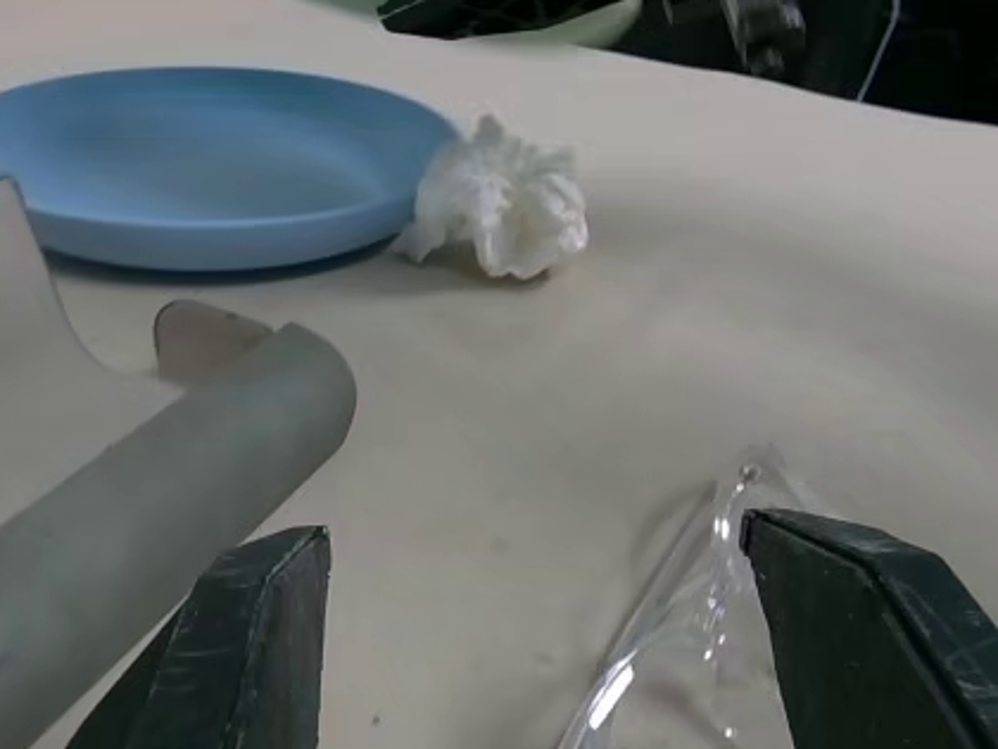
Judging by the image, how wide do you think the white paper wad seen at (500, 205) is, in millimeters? Looks like 58 mm.
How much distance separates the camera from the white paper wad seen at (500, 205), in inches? Estimated at 11.8 in.
